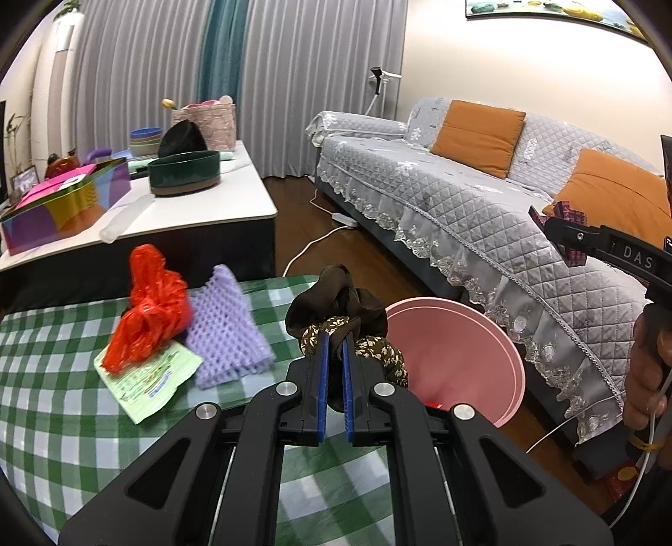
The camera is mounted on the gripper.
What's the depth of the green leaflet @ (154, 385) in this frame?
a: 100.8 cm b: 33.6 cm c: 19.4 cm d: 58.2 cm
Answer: c: 19.4 cm
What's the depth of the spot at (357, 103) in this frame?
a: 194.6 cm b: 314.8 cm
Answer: a: 194.6 cm
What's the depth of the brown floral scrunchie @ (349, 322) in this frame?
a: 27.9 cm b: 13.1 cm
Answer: b: 13.1 cm
